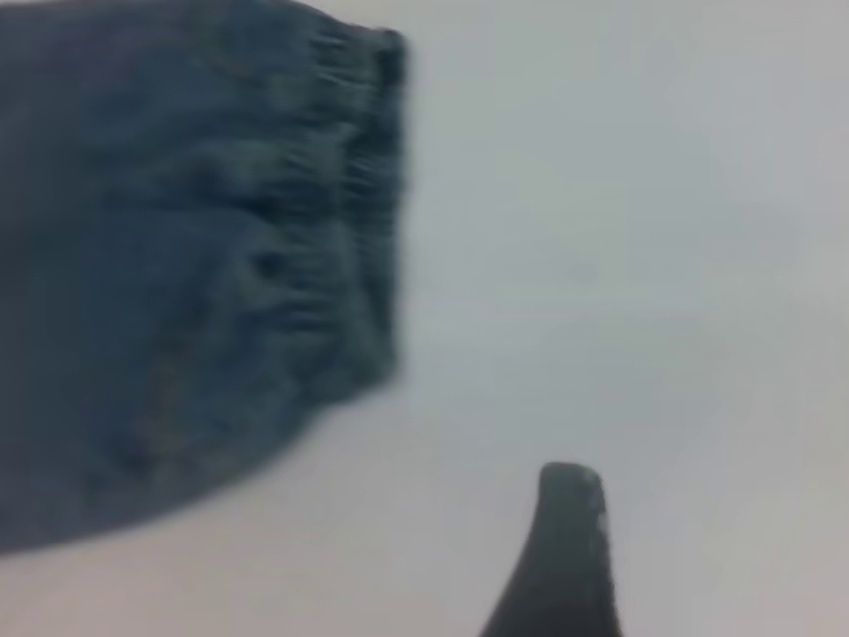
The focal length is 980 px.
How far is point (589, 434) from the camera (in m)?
0.473
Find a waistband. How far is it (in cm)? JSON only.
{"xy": [359, 194], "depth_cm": 55.0}
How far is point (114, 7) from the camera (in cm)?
64.4
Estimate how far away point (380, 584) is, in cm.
45.6
